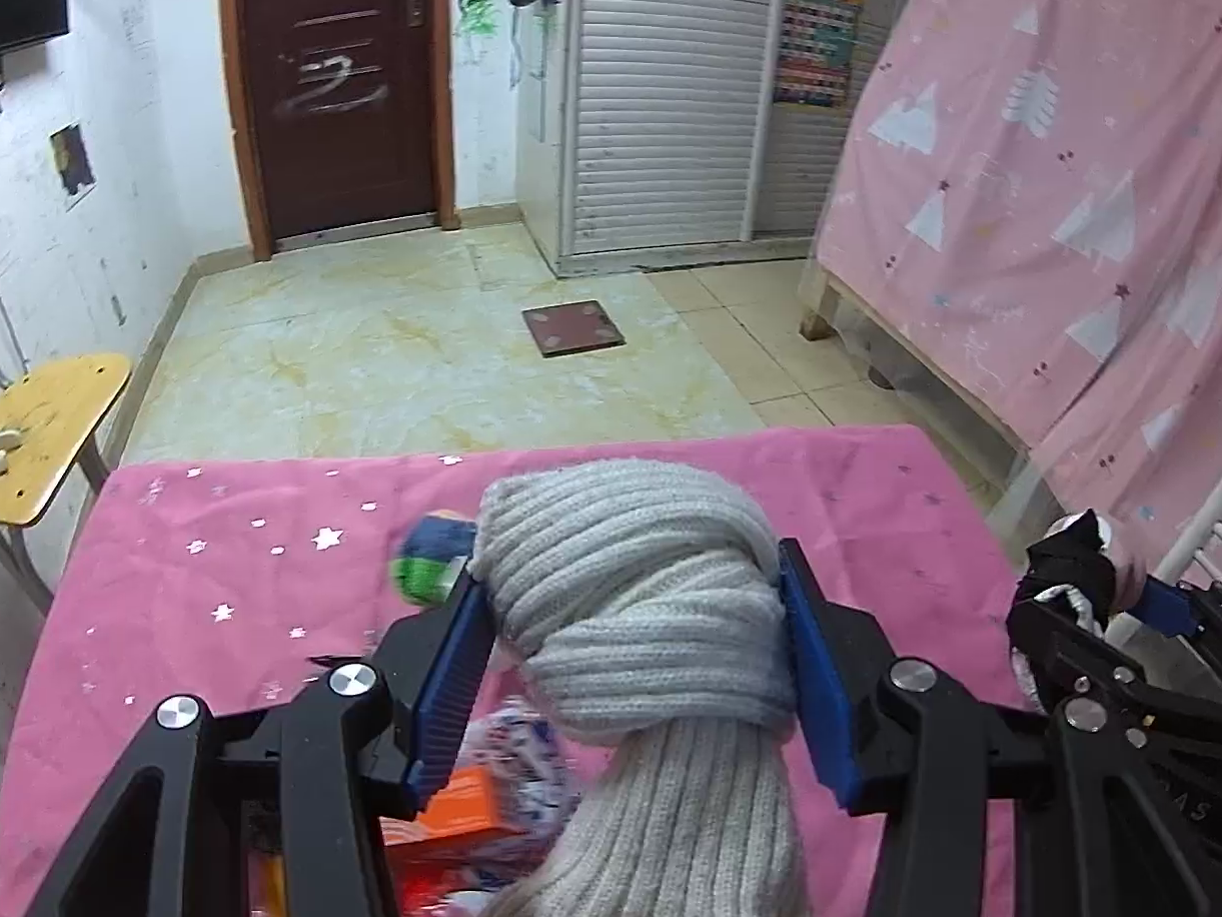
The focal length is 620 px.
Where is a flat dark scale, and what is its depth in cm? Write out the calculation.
Location: (573, 329)
Opposite edges: (531, 335), (612, 322)
Span in pixels = √((612 − 531)² + (335 − 322)²) = 82 px
Real span ≈ 26.1 cm
Distance = focal length × real span / span in pixels = 620 × 26.1 / 82 = 197.3 cm
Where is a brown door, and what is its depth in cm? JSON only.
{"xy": [338, 17], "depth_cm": 181.4}
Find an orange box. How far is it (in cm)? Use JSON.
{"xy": [453, 813], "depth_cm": 16.8}
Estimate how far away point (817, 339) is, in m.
1.960
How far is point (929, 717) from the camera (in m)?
0.065
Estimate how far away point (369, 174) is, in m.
2.254
